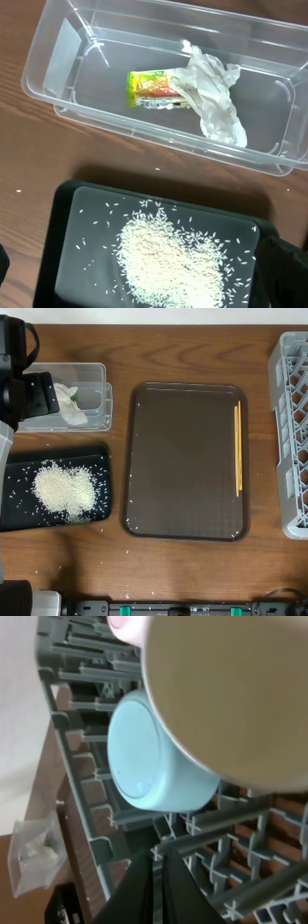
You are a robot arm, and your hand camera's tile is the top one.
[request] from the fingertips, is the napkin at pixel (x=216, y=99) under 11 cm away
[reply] no
